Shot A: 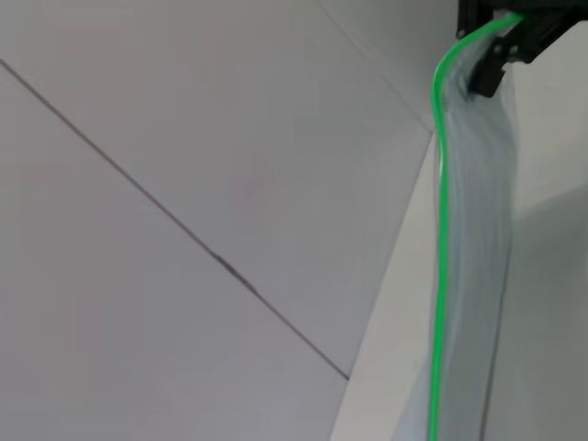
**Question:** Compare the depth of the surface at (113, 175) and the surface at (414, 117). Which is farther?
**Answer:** The surface at (414, 117)

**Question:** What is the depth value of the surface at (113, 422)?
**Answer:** 41.3 cm

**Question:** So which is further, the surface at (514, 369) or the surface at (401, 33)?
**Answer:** The surface at (401, 33)

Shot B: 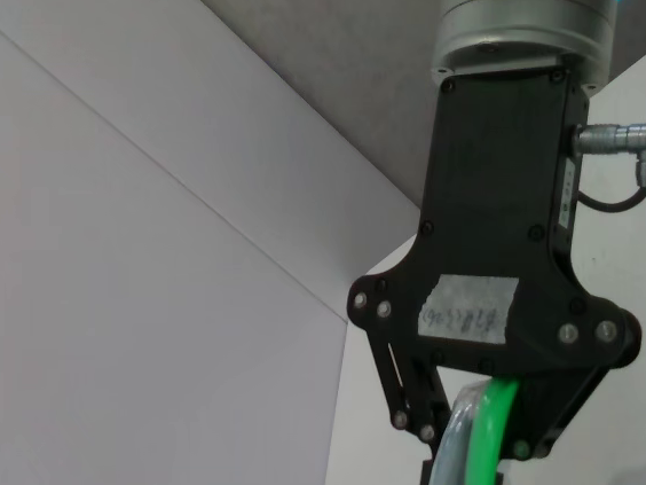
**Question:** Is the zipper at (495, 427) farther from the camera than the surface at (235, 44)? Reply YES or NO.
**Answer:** NO

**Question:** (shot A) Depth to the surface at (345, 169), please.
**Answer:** 61.0 cm

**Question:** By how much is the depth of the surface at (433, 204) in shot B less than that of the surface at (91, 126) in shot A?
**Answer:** 29.1 cm

